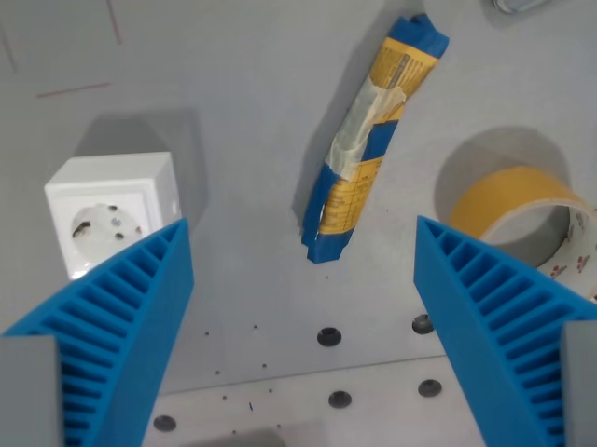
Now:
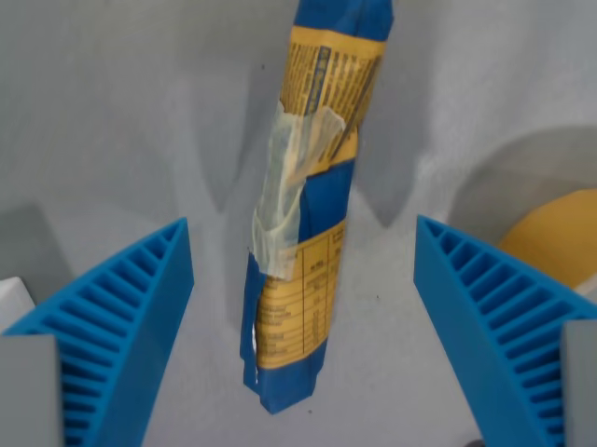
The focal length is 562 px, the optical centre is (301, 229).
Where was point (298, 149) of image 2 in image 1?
[377, 107]
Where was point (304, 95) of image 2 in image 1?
[389, 78]
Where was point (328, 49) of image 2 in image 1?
[409, 56]
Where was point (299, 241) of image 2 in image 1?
[361, 160]
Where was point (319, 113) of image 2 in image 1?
[394, 89]
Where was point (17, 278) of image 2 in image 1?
[169, 154]
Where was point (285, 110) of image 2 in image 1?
[374, 84]
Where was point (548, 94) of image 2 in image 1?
[514, 106]
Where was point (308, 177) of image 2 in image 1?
[374, 124]
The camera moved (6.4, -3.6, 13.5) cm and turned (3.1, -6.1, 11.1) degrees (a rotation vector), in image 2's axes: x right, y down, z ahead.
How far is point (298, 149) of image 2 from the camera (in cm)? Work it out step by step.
Same point in image 1: (377, 107)
Lens distortion: small
Without the rotation = (377, 107) rotated by (-3.1, 6.1, -11.1) degrees = (415, 118)
Parallax in x = 415 − 298 = 117 px
Pixels from centre = 415 − 301 = 114 px
Depth = (focal length × move right − pixels from centre × move ahead) / parallax = (562 × 6.4 − 114 × 13.5) / 117 = (3596.8 − 1539) / 117 = 2057.8 / 117 = 17.6 cm
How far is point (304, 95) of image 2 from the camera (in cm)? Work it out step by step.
Same point in image 1: (389, 78)
Lens distortion: small
Without the rotation = (389, 78) rotated by (-3.1, 6.1, -11.1) degrees = (421, 87)
Parallax in x = 421 − 304 = 117 px
Pixels from centre = 421 − 301 = 120 px
Depth = (focal length × move right − pixels from centre × move ahead) / parallax = (562 × 6.4 − 120 × 13.5) / 117 = (3596.8 − 1620) / 117 = 1976.8 / 117 = 16.9 cm
